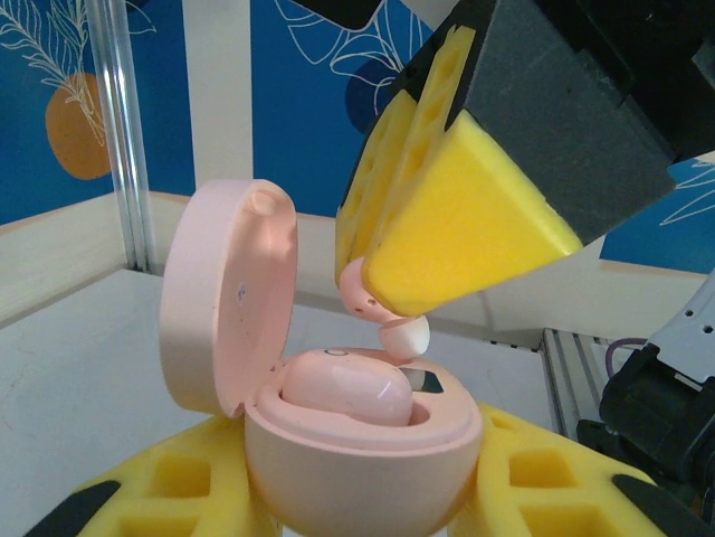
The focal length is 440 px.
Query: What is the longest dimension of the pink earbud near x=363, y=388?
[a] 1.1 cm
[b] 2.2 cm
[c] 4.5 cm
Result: b
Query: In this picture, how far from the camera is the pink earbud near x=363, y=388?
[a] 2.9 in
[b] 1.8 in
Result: a
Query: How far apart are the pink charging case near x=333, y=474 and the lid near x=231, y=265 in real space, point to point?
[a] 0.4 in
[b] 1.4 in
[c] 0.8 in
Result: b
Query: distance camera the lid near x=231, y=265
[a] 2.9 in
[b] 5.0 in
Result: a
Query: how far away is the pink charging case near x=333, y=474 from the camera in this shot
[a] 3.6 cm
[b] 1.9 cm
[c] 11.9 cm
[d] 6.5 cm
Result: d
